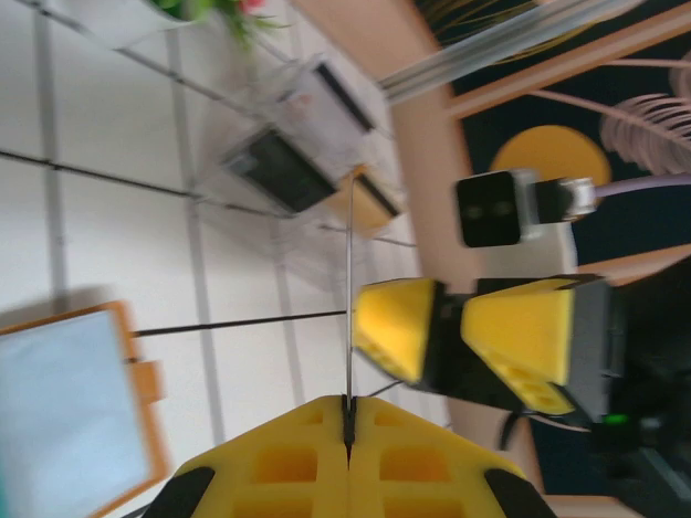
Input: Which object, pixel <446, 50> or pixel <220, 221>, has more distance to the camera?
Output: pixel <446, 50>
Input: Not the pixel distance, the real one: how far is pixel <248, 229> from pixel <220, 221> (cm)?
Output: 3.3
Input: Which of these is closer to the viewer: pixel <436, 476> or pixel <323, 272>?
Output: pixel <436, 476>
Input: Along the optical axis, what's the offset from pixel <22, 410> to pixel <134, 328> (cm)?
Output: 7.2
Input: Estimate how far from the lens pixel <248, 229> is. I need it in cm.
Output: 38.3
